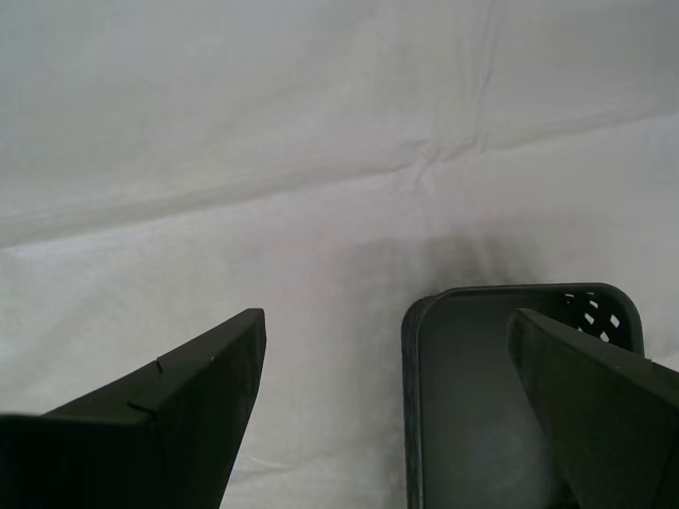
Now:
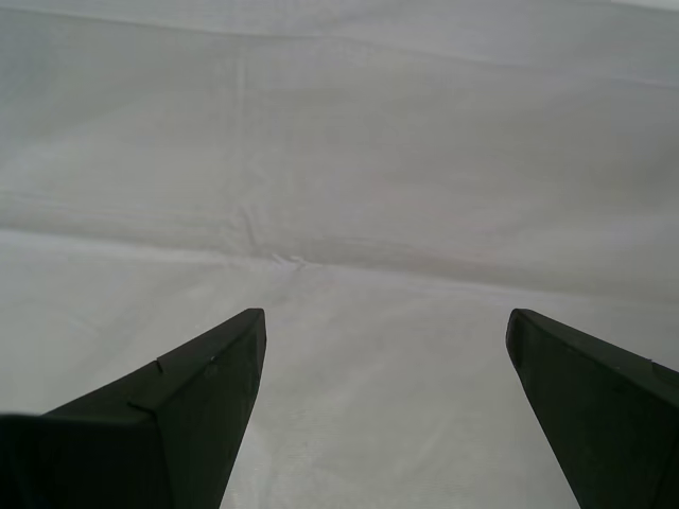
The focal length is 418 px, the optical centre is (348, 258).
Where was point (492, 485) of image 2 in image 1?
hidden
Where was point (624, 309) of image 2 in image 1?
[318, 191]
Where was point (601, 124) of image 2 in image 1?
[246, 15]
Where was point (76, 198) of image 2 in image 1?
out of view
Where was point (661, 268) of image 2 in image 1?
[343, 141]
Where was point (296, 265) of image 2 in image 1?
out of view
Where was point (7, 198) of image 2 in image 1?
out of view
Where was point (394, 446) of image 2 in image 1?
hidden
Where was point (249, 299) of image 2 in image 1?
out of view
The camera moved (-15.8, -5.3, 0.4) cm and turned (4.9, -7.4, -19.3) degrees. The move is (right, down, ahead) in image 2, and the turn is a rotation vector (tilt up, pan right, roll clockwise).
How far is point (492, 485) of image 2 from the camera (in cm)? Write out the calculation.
Same point in image 1: hidden, so can't triangulate
Depth by eye ~ 26.5 cm
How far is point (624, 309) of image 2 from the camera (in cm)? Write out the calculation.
Same point in image 1: (318, 191)
Lens distortion: small
With the camera's turn undone = (318, 191) rotated by (-4.9, 7.4, 19.3) degrees = (389, 229)
Parallax in x = 389 - 624 = -235 px
Pixels from centre = 389 - 348 = 41 px
Depth = (focal length * move right - pixels from centre * move ahead) / parallax = (418 * (-15.8) - 41 * 0.4) / (-235) = (-6604.4 - 16.4) / (-235) = -6620.8 / (-235) = 28.2 cm
